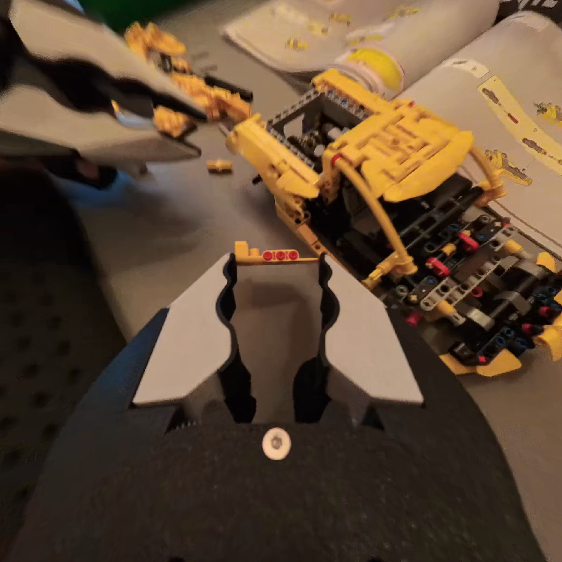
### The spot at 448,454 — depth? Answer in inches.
2.0

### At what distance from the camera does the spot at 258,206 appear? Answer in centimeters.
21.4

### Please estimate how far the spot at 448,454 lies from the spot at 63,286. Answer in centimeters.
24.1

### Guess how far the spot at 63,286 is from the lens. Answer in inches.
7.0

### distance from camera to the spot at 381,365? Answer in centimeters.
7.0

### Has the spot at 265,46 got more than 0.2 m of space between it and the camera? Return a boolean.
true

